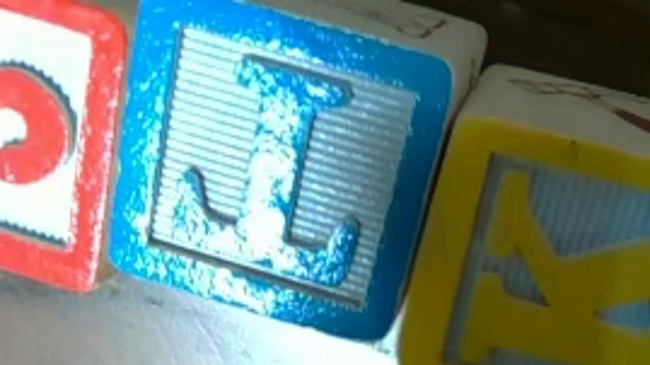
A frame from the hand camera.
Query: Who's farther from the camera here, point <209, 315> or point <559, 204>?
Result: Point <209, 315>.
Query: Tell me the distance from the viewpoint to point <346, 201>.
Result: Roughly 0.069m.
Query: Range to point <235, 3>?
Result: Roughly 0.068m.
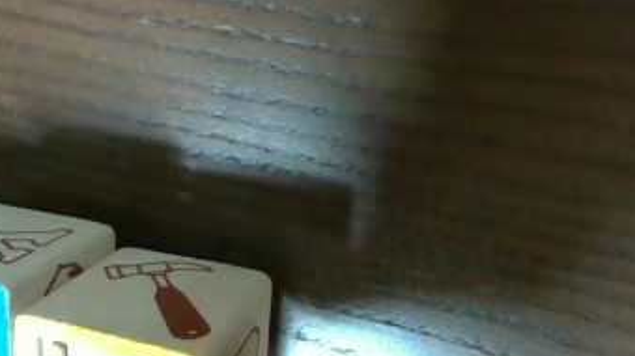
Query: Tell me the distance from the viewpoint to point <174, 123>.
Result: Roughly 0.107m.
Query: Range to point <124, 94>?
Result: Roughly 0.108m.
